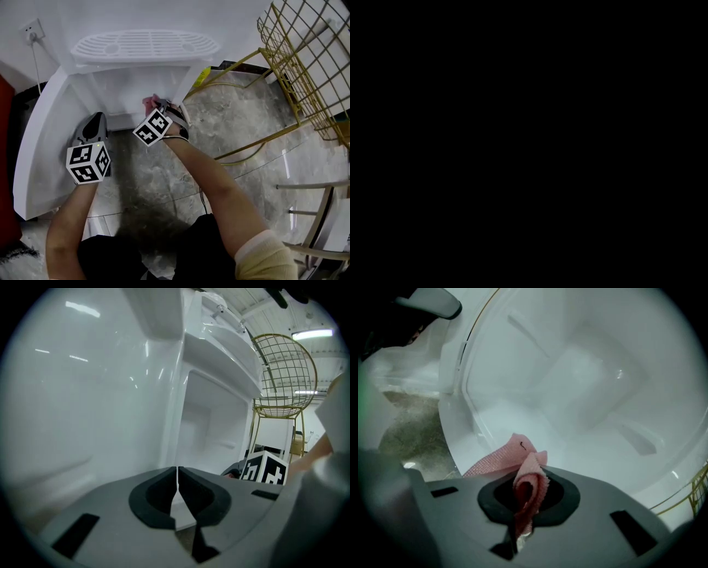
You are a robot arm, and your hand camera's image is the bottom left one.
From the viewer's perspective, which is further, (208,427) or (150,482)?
(208,427)

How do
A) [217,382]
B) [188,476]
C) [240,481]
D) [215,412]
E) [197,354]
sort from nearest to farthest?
1. [240,481]
2. [188,476]
3. [197,354]
4. [217,382]
5. [215,412]

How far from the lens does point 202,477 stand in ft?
0.245

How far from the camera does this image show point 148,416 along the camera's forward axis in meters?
0.080

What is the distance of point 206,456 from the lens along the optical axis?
1.158ft

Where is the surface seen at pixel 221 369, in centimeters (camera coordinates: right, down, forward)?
(9.9, -12.5, 14.5)

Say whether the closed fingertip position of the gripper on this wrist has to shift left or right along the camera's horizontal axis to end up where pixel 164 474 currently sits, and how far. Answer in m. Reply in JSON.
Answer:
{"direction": "left", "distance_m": 0.021}

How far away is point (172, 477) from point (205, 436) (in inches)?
11.71

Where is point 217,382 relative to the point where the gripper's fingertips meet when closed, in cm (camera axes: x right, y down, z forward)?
(8.5, -15.4, 5.1)

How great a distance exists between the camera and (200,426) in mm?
346

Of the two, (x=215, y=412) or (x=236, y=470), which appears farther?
(x=215, y=412)

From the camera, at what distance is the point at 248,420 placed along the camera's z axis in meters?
0.220

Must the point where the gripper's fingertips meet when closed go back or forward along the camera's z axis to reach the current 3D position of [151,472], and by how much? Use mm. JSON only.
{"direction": "back", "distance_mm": 21}

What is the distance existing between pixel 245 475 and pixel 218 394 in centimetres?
23.2

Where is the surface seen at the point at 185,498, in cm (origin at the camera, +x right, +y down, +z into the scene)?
(1.3, 9.5, 8.8)

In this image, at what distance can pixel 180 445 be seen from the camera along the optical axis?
326 mm

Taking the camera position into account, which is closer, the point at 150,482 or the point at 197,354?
the point at 150,482

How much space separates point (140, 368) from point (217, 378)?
162mm

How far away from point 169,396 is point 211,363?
13.2 cm

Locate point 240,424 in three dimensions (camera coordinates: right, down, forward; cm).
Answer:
(21.6, -0.7, 23.4)

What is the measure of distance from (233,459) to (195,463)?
170 mm

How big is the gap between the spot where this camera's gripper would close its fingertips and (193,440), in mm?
244

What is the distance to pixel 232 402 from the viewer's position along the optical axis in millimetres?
256

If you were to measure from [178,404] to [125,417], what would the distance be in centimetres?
8.5

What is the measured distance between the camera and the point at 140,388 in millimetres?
72

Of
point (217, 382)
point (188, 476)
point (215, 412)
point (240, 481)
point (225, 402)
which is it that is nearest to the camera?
point (240, 481)

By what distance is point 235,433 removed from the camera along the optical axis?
25.0cm
